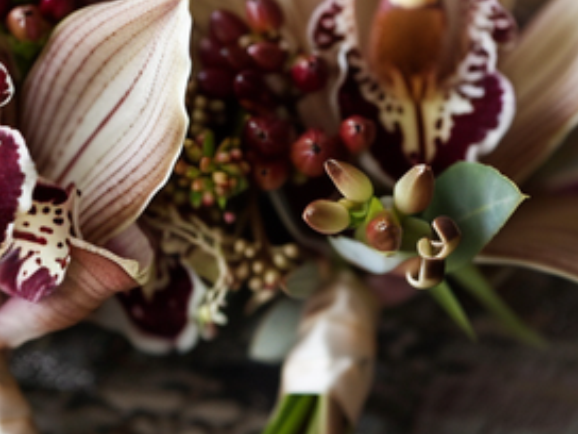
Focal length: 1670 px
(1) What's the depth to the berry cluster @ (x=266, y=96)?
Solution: 0.243 m
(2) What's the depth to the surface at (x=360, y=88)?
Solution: 0.248 m
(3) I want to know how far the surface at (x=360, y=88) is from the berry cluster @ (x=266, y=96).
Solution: 0.015 m
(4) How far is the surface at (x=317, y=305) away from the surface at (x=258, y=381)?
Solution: 0.022 m
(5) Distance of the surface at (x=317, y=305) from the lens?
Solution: 0.258 m
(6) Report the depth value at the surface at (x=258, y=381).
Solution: 0.272 m
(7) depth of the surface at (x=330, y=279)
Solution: 0.259 m
